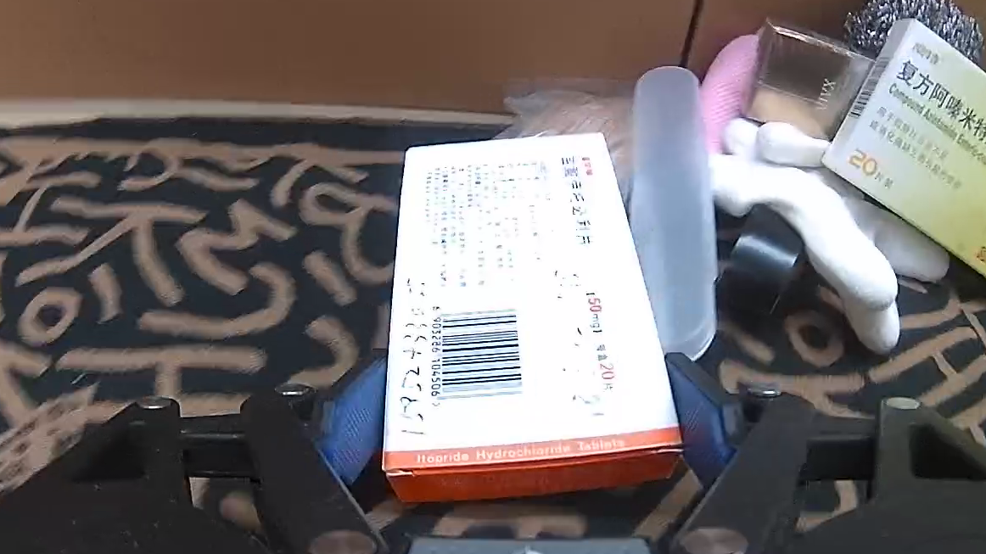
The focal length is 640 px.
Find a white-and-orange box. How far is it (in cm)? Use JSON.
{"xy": [528, 376], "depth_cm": 13.2}
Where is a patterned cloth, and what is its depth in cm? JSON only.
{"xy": [42, 280], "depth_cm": 16.5}
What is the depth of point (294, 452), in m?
0.081
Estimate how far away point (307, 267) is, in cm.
19.1
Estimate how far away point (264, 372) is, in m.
0.160
